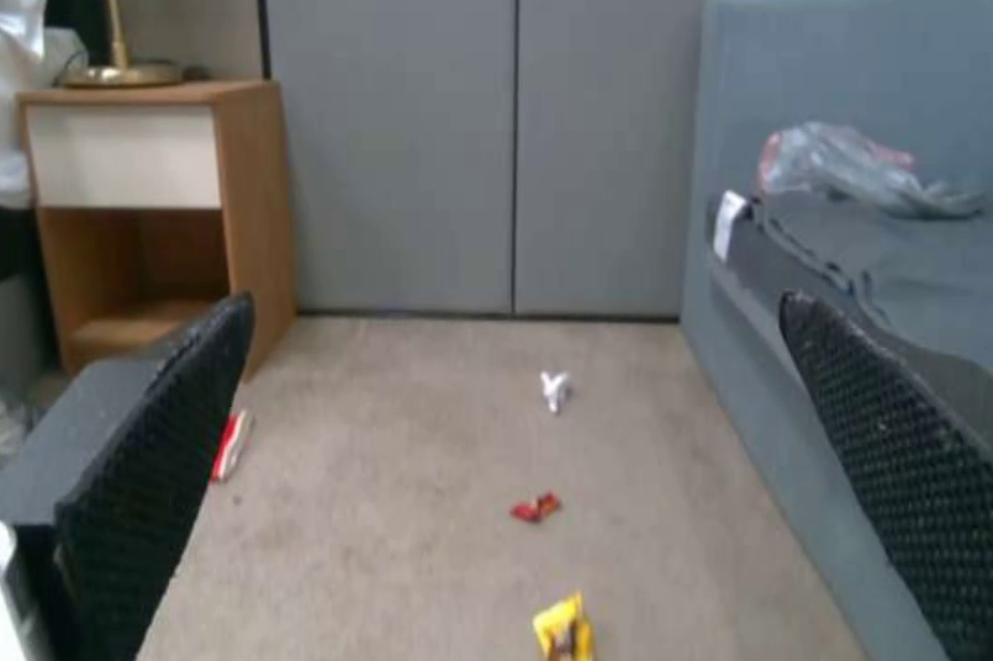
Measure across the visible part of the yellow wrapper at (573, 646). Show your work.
Actual size ≈ 5.6 cm
Edges: (544, 656), (592, 641)
Size in pixels = sqrt((592 - 544)^2 + (656 - 641)^2) = 50 px
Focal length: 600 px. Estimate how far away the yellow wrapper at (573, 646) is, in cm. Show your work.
Depth = focal length * actual size / size in pixels = 600 * 5.6 / 50 = 67.2 cm
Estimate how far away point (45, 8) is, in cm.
134.8
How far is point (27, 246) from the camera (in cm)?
118.2
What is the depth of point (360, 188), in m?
1.495
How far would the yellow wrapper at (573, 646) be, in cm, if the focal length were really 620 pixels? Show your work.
Depth = focal length * actual size / size in pixels = 620 * 5.6 / 50 = 69.4 cm
